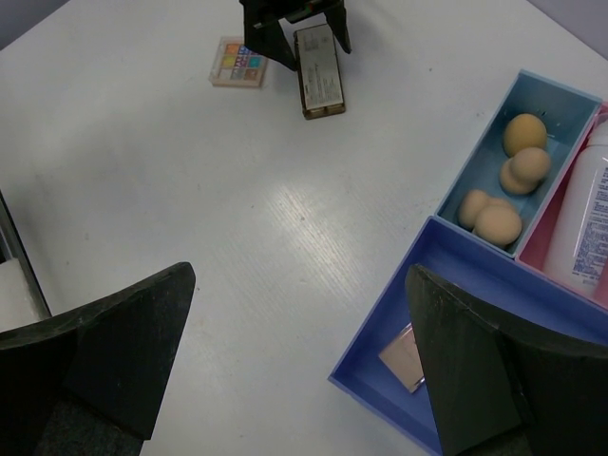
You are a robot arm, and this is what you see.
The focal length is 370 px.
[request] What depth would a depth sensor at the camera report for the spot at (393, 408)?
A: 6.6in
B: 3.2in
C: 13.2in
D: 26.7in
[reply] C: 13.2in
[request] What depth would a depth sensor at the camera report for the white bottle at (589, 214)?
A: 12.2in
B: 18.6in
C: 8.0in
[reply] A: 12.2in
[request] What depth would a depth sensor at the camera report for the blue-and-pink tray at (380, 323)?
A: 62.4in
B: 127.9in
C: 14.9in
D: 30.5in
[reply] C: 14.9in
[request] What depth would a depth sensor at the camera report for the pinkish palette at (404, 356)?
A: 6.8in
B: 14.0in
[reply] B: 14.0in
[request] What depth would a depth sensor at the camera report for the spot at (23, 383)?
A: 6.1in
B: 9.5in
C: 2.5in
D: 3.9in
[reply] C: 2.5in
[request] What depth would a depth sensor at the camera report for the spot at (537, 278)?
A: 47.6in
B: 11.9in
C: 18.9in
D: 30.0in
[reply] B: 11.9in
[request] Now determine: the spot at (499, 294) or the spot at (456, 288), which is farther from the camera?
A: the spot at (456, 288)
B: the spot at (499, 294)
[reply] B: the spot at (499, 294)
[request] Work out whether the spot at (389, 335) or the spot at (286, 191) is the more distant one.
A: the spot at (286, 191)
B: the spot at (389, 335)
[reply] A: the spot at (286, 191)
